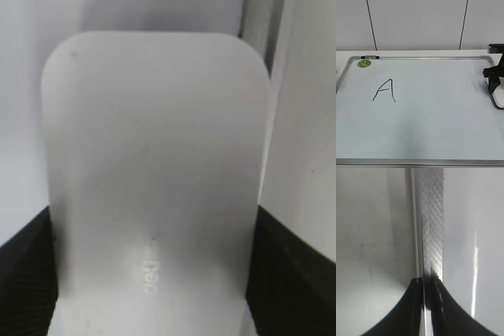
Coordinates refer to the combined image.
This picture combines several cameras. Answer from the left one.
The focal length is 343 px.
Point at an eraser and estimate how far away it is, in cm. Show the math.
Location: (153, 140)
Edges: (49, 183), (258, 183)
Size in pixels = 258 - 49 = 209 px
Real size: about 5.9 cm
Depth = focal length * real size / size in pixels = 343 * 5.9 / 209 = 9.7 cm
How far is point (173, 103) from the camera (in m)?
0.089
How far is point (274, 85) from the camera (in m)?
0.151
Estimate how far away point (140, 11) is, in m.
0.135
